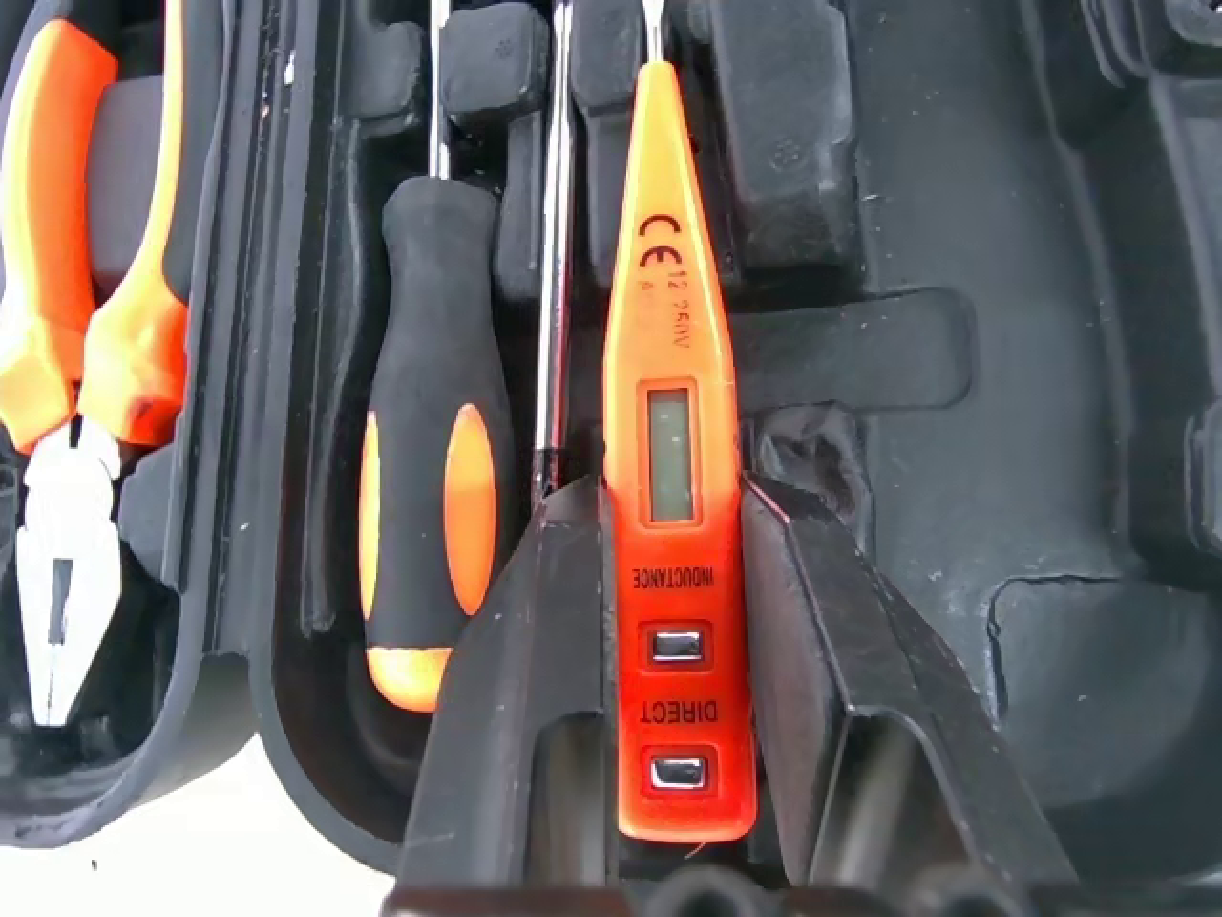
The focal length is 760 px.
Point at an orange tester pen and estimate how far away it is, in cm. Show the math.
Position in the image: (669, 440)
Endpoints: (606, 424), (737, 418)
Span in the image = √((737 − 606)² + (424 − 418)²) = 131 px
Actual span ≈ 1.6 cm
Depth = focal length × actual span ÷ span in the image = 760 × 1.6 ÷ 131 = 9.3 cm
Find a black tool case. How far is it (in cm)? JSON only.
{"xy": [917, 251], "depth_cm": 11.5}
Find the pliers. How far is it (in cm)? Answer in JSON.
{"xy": [67, 554], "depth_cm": 12.3}
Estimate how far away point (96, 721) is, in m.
0.121
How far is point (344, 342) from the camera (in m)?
0.115
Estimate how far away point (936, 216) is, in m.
0.116
